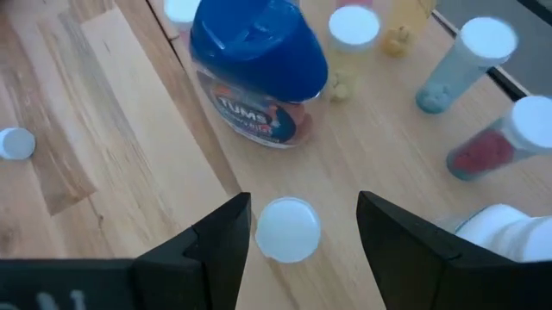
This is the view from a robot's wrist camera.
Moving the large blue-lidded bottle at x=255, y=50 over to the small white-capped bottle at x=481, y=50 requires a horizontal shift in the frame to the right.
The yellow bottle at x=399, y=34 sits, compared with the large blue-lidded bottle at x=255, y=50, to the right in the photo.
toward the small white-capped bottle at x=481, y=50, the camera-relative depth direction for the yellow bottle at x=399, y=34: closer
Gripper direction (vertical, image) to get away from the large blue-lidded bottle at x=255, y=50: down.
